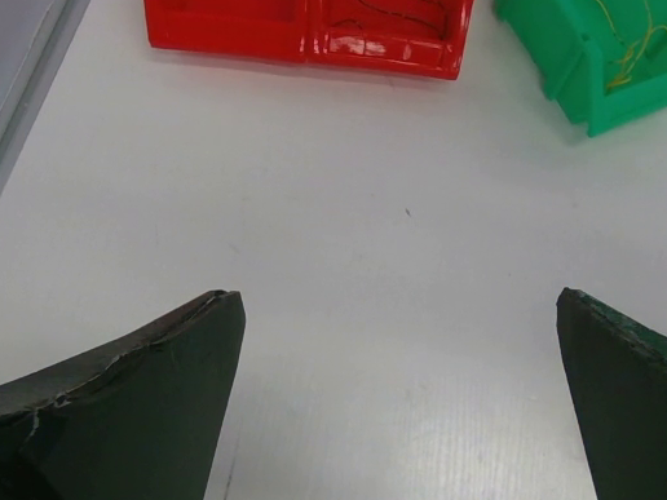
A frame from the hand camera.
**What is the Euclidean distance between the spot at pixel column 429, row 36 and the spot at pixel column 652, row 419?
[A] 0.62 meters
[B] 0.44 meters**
[B]

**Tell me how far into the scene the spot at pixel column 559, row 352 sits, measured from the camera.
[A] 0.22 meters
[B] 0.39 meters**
[B]

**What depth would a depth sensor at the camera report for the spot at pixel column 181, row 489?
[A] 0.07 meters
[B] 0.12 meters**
[B]

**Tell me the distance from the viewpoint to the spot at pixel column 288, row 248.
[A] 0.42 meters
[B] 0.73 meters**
[A]

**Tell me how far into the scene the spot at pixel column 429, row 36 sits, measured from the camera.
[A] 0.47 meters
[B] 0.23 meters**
[A]

